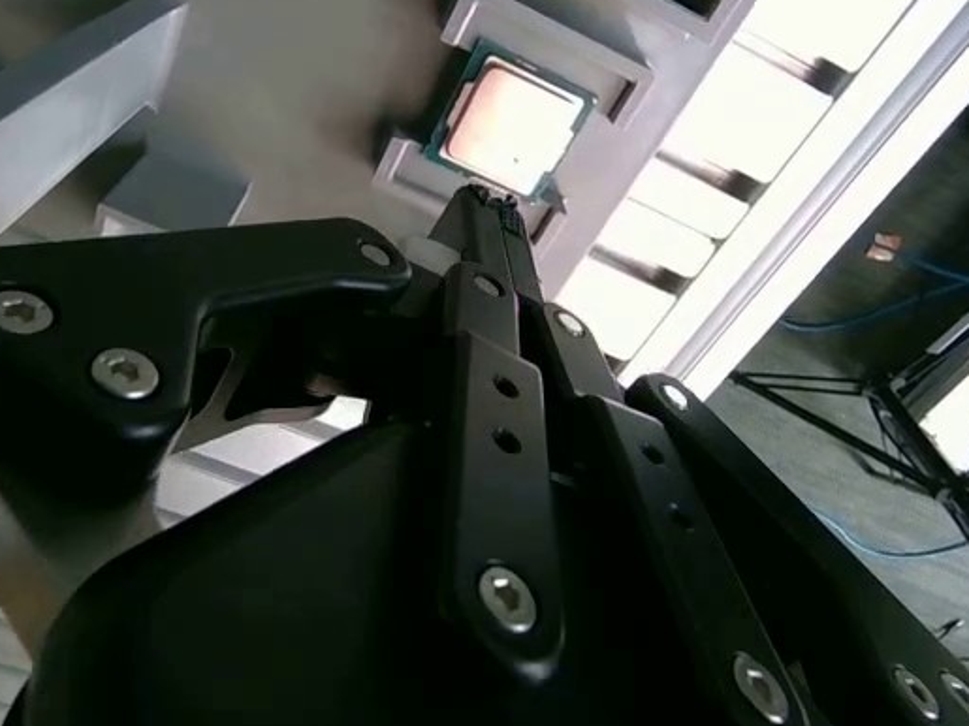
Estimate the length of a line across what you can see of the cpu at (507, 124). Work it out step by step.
Actual size ≈ 3.6 cm
Edge pixels: (450, 95), (564, 153)
Apparent size = √((564 − 450)² + (153 − 95)²) = 128 px
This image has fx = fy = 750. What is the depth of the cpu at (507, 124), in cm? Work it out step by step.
Depth = focal length × actual size / apparent size = 750 × 3.6 / 128 = 21.1 cm
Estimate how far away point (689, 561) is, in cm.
7.8
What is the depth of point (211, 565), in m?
0.063
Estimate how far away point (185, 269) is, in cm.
9.2
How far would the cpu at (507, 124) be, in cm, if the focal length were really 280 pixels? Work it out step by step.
Depth = focal length × actual size / apparent size = 280 × 3.6 / 128 = 7.9 cm
